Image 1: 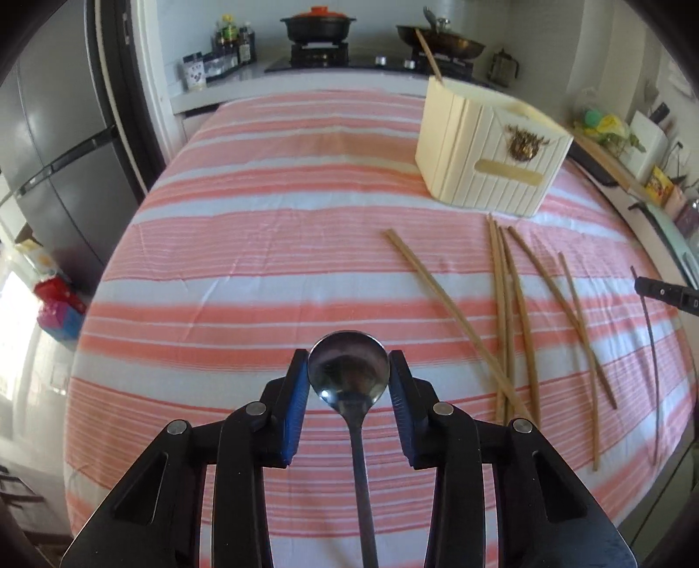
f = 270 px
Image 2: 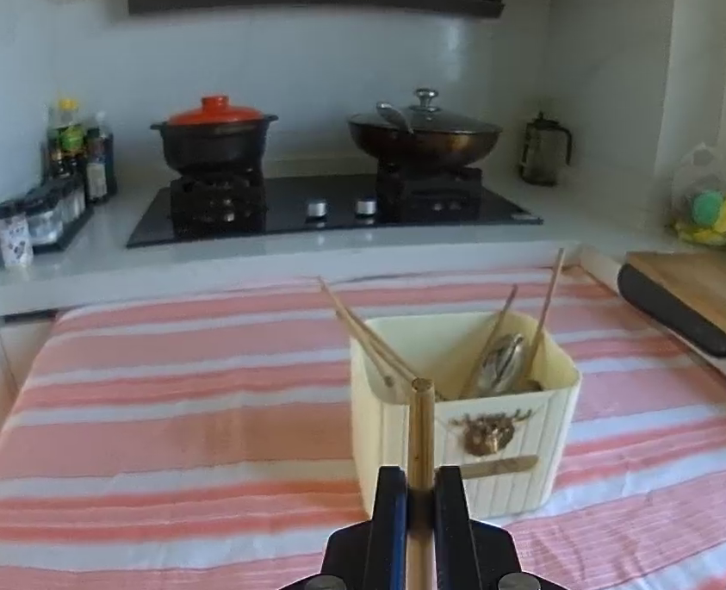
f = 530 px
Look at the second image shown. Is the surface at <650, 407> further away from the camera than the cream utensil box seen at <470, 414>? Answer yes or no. yes
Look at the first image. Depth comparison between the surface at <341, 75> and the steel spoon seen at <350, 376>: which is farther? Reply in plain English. The more distant is the surface at <341, 75>.
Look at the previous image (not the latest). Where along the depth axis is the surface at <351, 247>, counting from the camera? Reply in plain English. 23.2 cm, roughly.
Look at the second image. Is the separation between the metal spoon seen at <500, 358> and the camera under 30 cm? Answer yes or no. no
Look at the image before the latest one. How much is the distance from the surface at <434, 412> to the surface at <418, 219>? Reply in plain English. Around 21.6 cm.
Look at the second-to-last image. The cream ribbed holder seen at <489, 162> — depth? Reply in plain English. Roughly 22.6 cm from the viewpoint.
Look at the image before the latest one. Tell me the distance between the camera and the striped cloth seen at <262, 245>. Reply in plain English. The camera is 23.0 cm from the striped cloth seen at <262, 245>.
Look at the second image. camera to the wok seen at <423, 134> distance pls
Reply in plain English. The camera is 94.2 cm from the wok seen at <423, 134>.
